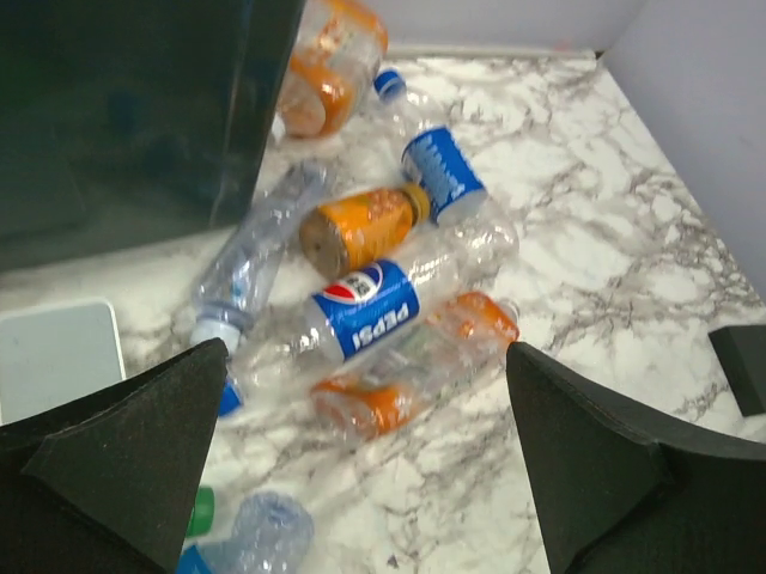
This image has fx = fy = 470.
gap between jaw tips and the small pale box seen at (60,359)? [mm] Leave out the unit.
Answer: 252
